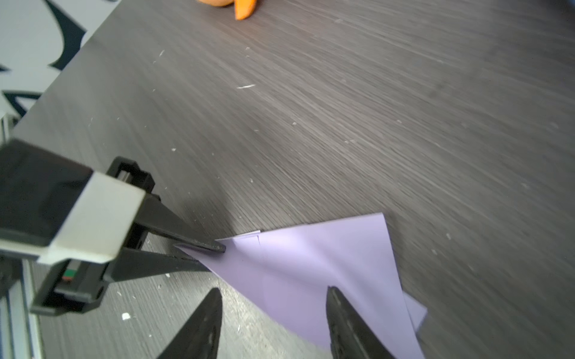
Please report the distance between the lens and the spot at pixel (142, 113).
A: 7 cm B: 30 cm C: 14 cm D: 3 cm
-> B
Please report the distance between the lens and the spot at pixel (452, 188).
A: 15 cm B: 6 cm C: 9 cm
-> A
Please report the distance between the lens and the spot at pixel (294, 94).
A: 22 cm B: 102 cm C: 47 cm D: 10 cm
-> A
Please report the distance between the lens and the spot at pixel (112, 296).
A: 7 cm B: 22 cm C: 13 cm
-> B
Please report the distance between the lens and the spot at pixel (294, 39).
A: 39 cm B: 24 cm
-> B
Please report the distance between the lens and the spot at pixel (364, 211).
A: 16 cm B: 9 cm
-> A
